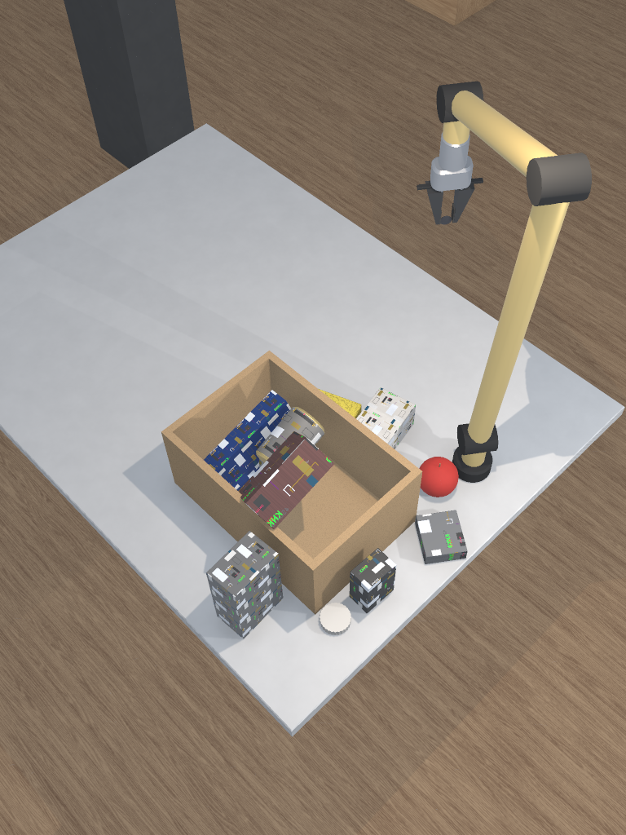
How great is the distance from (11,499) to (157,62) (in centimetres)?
158.0

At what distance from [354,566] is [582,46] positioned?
129.19 inches

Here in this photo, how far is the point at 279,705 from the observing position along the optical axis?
4.965 ft

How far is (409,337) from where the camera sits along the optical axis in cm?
196.4

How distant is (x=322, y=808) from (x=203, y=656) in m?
0.50

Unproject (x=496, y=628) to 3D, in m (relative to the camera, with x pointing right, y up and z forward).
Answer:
(0.496, -0.568, 2.503)

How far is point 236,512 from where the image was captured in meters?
1.58

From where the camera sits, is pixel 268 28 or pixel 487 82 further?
pixel 268 28

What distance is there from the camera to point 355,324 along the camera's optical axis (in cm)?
198.9

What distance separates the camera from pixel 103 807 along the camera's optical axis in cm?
225.6

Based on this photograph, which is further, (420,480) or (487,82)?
(487,82)

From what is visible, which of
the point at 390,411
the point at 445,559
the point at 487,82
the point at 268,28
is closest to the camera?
the point at 445,559

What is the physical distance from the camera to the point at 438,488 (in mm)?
1688

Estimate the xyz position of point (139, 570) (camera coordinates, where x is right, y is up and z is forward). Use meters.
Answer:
(-0.310, -0.274, 1.661)

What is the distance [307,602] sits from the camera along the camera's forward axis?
5.225 ft

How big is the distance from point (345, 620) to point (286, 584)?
12.2 cm

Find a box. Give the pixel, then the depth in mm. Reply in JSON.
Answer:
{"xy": [247, 441], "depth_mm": 1624}

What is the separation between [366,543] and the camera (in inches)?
62.15
